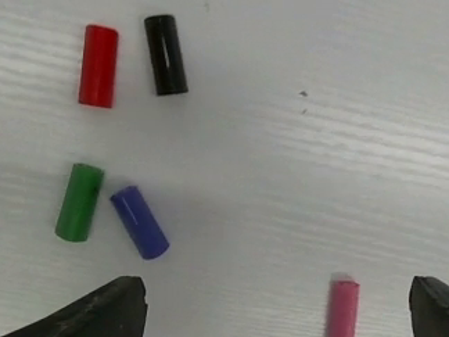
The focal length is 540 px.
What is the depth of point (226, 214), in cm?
23.8
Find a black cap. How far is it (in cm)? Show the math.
Pixel: (162, 39)
Edge pixels: (158, 15), (173, 93)
Size in the image = sqrt((173 - 158)^2 + (93 - 15)^2) = 79 px
Real size: about 2.9 cm
Distance = focal length * real size / size in the image = 540 * 2.9 / 79 = 19.8 cm
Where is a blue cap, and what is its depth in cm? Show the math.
Pixel: (142, 225)
Edge pixels: (122, 191), (158, 256)
Size in the image = sqrt((158 - 122)^2 + (256 - 191)^2) = 74 px
Real size: about 3.1 cm
Distance = focal length * real size / size in the image = 540 * 3.1 / 74 = 22.6 cm
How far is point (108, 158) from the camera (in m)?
0.22
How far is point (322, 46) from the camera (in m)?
0.23
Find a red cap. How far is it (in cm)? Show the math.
Pixel: (101, 39)
Edge pixels: (95, 105), (102, 26)
Size in the image = sqrt((102 - 95)^2 + (105 - 26)^2) = 79 px
Real size: about 2.9 cm
Distance = focal length * real size / size in the image = 540 * 2.9 / 79 = 19.8 cm
